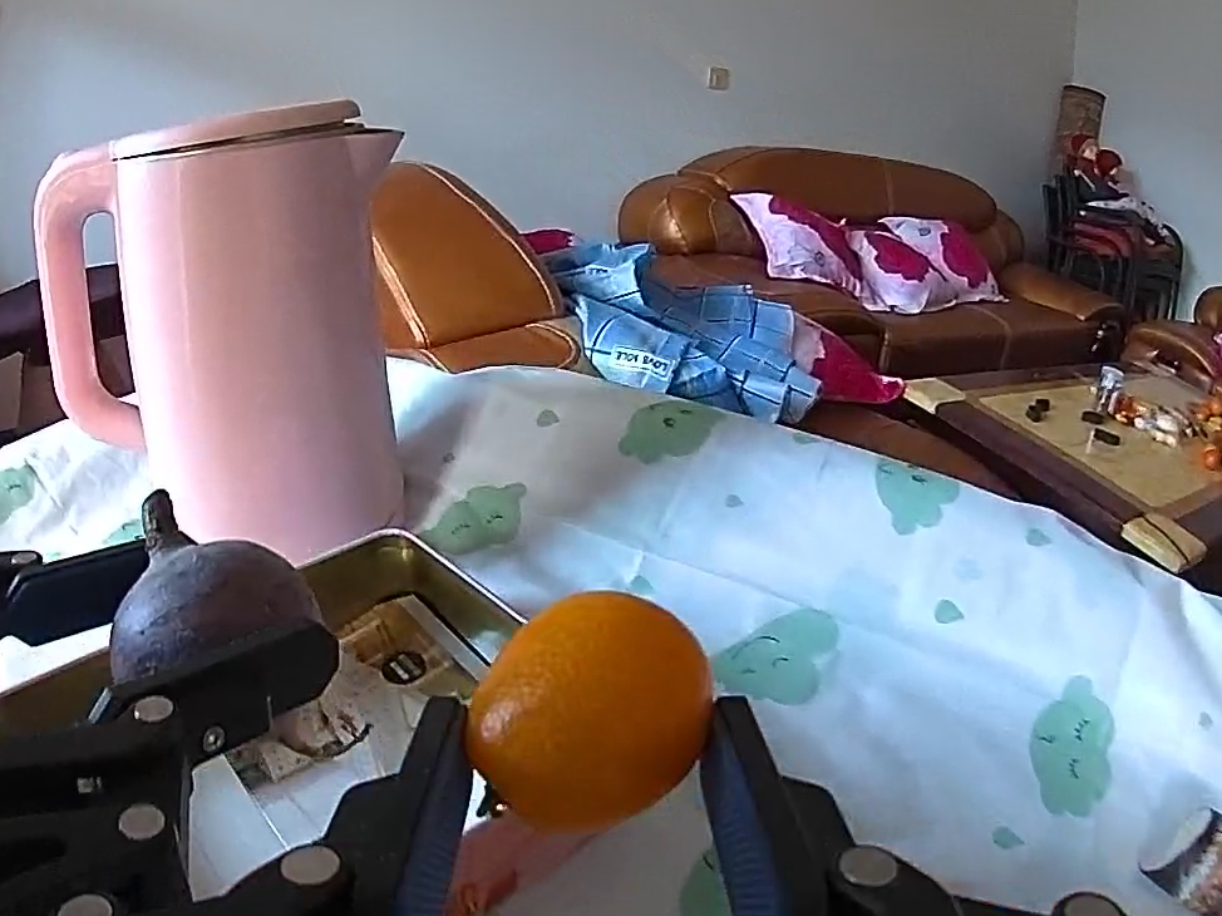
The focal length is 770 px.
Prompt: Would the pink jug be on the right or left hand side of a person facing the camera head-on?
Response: right

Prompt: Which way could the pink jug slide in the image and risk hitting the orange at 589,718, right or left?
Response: right

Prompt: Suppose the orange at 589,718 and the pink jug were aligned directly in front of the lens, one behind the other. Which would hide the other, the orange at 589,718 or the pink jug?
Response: the orange

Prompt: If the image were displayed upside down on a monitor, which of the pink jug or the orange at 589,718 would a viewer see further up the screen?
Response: the orange

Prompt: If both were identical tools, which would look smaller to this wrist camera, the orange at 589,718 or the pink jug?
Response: the pink jug

